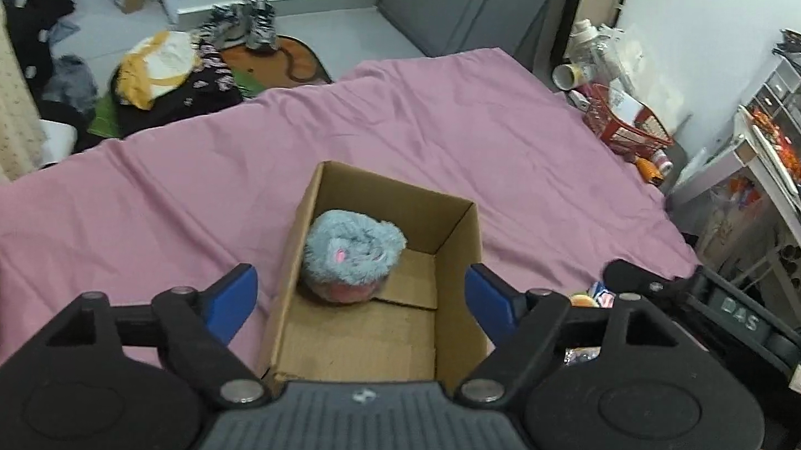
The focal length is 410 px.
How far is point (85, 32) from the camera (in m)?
1.129
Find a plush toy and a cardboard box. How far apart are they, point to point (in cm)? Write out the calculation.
Plush toy: pixel (353, 251), depth ≈ 33.8 cm
Cardboard box: pixel (417, 331), depth ≈ 37.0 cm
Difference across the image ≈ 10.4 cm
Depth difference = 37.0 - 33.8 = 3.2 cm
Total distance = sqrt(difference across the image^2 + depth difference^2) = sqrt(10.4^2 + 3.2^2) = 10.9 cm
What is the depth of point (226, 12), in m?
1.225
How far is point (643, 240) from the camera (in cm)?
54.8
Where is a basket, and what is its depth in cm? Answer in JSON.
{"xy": [647, 136], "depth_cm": 68.7}
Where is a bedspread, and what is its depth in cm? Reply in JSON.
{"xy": [147, 213], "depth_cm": 37.6}
